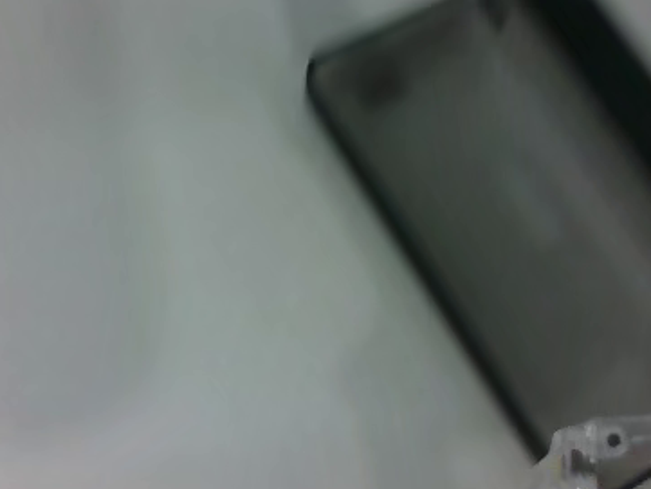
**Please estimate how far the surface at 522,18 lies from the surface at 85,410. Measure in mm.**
171

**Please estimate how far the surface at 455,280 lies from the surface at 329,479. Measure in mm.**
72

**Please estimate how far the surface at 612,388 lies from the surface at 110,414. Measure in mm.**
148

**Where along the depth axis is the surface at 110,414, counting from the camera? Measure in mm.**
320

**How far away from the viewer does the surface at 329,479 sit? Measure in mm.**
315

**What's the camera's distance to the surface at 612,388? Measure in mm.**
325

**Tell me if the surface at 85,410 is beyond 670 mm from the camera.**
No.

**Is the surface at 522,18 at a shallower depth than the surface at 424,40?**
Yes.

